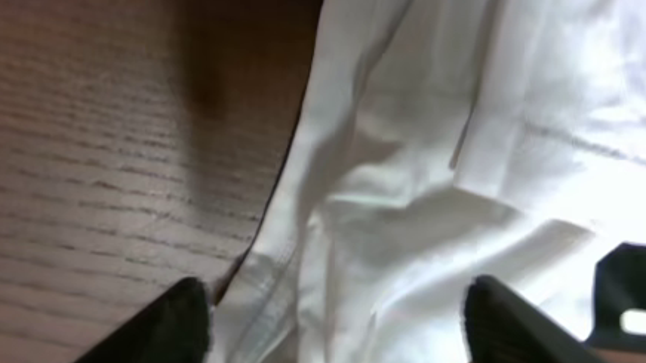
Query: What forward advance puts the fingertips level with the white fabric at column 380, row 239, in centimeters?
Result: 3.8 cm
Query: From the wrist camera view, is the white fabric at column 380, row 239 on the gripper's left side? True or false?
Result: false
